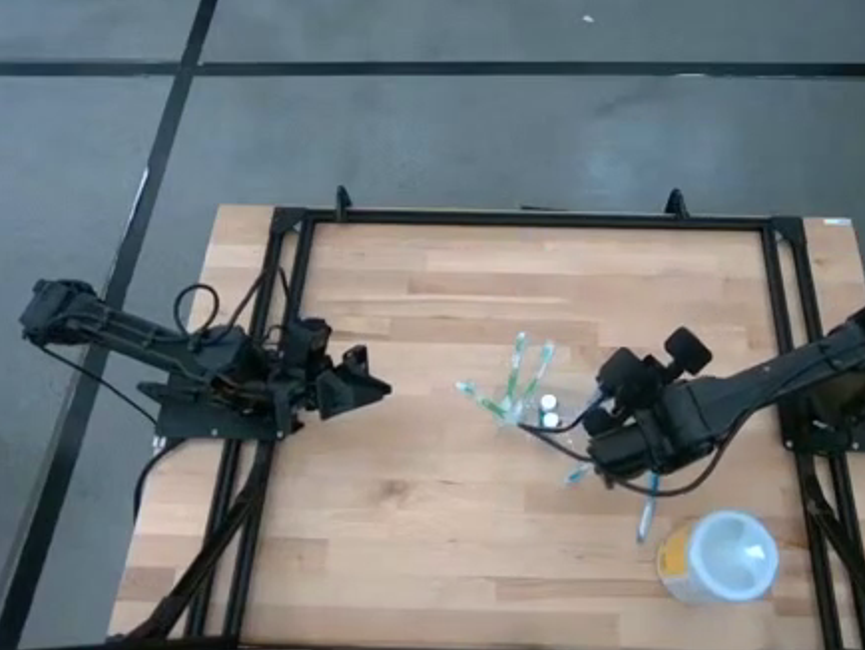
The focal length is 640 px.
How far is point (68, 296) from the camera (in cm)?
86.1
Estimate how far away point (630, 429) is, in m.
0.73
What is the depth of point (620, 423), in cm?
82.9
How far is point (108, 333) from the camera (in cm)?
81.6
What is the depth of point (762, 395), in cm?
64.7
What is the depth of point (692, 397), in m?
0.66
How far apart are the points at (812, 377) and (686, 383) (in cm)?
12.3
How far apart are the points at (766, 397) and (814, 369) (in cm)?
5.5
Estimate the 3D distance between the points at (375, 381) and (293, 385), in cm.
10.6
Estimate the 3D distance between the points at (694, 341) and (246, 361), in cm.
55.4
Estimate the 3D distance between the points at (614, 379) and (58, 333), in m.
0.73
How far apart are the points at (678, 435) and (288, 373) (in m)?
0.48
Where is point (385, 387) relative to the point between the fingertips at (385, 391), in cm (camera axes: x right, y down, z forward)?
-0.2, -0.4, 0.9
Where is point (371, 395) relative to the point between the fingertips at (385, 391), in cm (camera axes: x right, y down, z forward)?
-1.5, 0.4, -1.2
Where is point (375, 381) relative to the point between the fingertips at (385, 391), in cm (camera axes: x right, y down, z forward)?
-1.5, -1.1, 1.2
